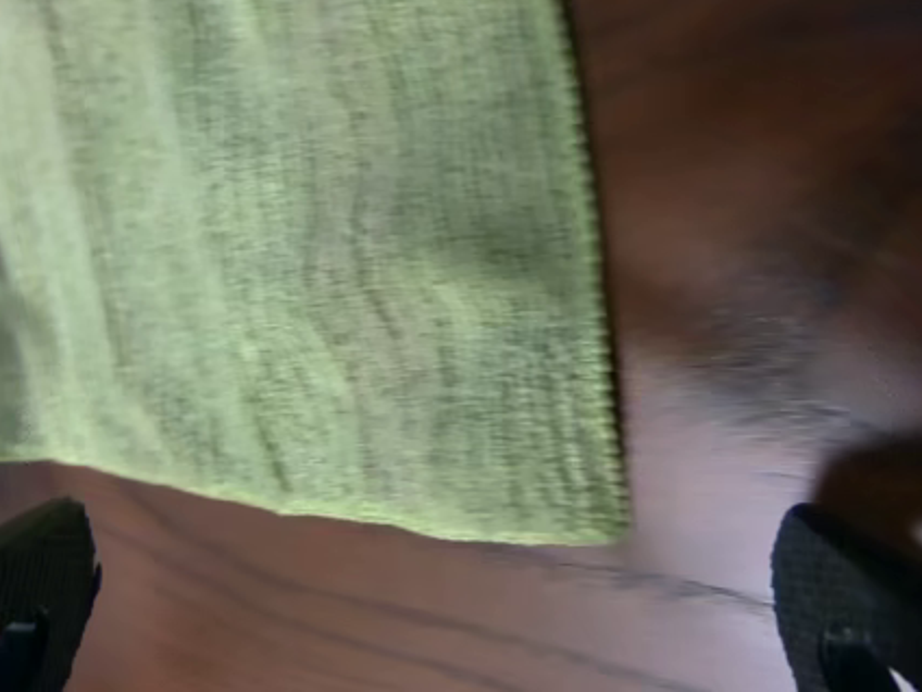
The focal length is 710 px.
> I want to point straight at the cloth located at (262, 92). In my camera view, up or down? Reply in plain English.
It's up.
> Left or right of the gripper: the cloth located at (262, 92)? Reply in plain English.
Left!
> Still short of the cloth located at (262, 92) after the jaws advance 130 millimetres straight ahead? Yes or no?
No.
